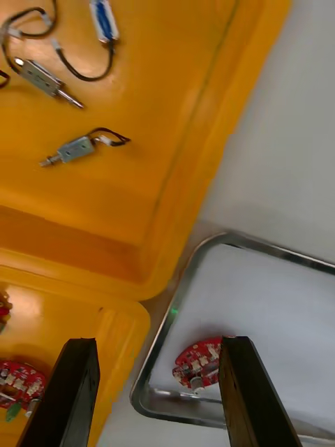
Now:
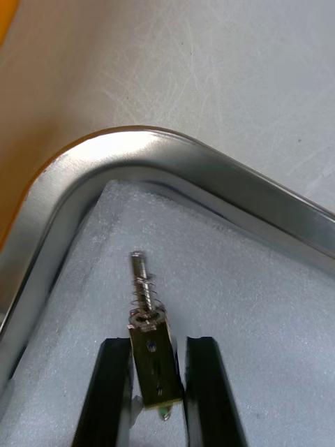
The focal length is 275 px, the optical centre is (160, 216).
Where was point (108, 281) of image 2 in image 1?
[205, 273]
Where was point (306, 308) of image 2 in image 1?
[277, 271]
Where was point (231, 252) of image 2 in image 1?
[249, 256]
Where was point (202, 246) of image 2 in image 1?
[238, 256]
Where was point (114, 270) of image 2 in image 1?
[207, 269]
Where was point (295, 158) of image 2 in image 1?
[270, 220]
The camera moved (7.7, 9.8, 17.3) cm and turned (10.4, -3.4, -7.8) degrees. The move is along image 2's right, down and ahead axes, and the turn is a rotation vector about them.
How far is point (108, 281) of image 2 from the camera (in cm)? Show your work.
In image 1: (205, 273)
Lens distortion: small
Corrected for the turn = (205, 273) rotated by (-10.4, 3.4, 7.8) degrees = (213, 336)
Shift in x = 213 - 108 = 105 px
Pixels from centre = 213 - 160 = 53 px
Depth = (focal length × move right - pixels from centre × move ahead) / shift = (275 × 7.7 - 53 × 17.3) / 105 = (2117.5 - 916.9) / 105 = 1200.6 / 105 = 11.4 cm
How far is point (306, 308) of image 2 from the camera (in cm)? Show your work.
In image 1: (277, 271)
Lens distortion: small
Corrected for the turn = (277, 271) rotated by (-10.4, 3.4, 7.8) degrees = (292, 346)
Shift in y = 346 - 308 = 38 px
Pixels from centre = 346 - 216 = 130 px
Depth = (focal length × move down - pixels from centre × move ahead) / shift = (275 × 9.8 - 130 × 17.3) / 38 = (2695 - 2249) / 38 = 446 / 38 = 11.7 cm
